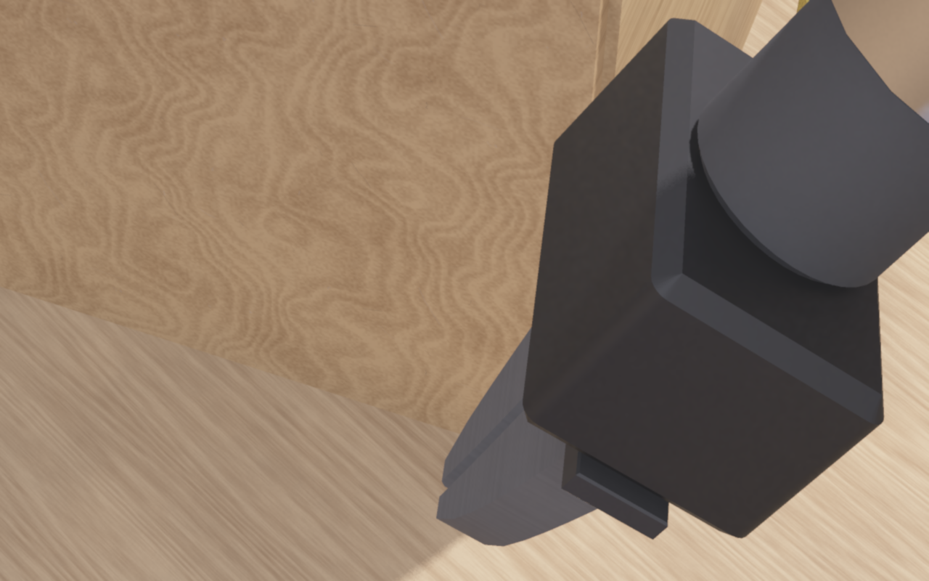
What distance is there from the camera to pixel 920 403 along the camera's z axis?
794mm

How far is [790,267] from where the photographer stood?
467 mm

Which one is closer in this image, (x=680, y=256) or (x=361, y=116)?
(x=680, y=256)

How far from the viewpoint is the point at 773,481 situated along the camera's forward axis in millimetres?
475

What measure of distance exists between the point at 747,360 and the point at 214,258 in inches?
13.04

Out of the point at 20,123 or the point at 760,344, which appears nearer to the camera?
the point at 760,344

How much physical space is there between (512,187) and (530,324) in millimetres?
63

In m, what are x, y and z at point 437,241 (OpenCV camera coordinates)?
(-0.008, -0.015, 0.706)

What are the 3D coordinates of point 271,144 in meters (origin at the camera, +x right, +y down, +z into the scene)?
(-0.057, -0.043, 0.699)

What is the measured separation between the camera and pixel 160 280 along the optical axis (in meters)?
0.778

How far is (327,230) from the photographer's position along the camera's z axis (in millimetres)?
722

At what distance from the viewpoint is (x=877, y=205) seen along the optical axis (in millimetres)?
454

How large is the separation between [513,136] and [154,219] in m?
0.148

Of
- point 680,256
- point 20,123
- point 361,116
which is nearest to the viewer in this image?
point 680,256

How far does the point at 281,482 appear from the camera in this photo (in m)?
0.772

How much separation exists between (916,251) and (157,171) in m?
0.274

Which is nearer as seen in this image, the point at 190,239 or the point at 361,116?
the point at 361,116

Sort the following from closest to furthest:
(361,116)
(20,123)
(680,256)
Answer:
1. (680,256)
2. (361,116)
3. (20,123)

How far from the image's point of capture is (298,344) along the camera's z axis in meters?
0.777

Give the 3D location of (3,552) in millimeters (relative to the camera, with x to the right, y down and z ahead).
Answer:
(-146, 83, 754)

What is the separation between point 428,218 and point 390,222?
1.4 cm

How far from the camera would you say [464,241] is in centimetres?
70.2

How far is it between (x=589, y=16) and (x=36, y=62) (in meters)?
0.189
